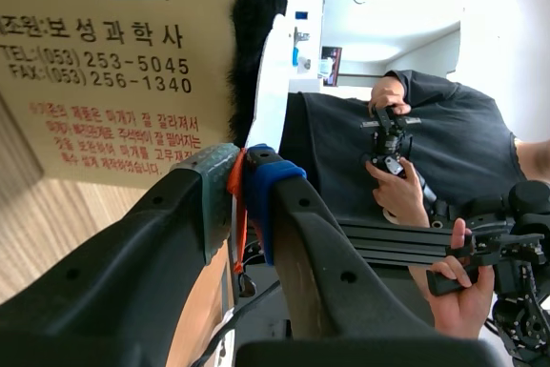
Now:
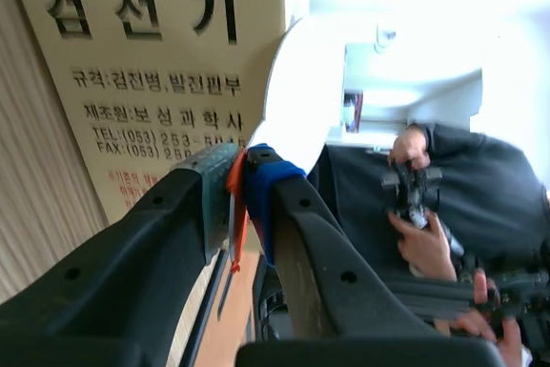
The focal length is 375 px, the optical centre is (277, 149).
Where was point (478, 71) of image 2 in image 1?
[457, 23]
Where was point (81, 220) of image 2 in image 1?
[5, 161]
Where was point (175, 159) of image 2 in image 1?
[106, 86]
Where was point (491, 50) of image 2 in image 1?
[470, 1]
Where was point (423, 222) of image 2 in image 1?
[399, 168]
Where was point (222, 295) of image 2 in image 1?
hidden
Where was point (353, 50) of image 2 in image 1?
[331, 0]
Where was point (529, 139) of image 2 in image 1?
[501, 89]
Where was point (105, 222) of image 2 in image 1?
[39, 166]
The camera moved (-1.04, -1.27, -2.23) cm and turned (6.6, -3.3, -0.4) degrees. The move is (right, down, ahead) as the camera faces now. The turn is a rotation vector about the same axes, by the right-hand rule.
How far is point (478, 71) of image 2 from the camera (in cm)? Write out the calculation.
Match in image 1: (457, 23)
Lens distortion: small
With the camera's turn undone = (457, 23) rotated by (-6.6, 3.3, 0.4) degrees = (479, 68)
Parallax in y = 68 - 71 = -3 px, too small to triangulate
Depth ≈ 242.6 cm
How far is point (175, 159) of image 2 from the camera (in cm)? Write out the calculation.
Match in image 1: (106, 86)
Lens distortion: small
With the camera's turn undone = (106, 86) rotated by (-6.6, 3.3, 0.4) degrees = (134, 130)
Parallax in x = 134 - 175 = -41 px
Pixels from centre = 134 - 277 = -143 px
Depth = (focal length · move right - pixels from centre · move ahead) / parallax = (375 · (-1.04) - (-143) · (-2.23)) / (-41) = (-390 - 318.89) / (-41) = -708.89 / (-41) = 17.3 cm
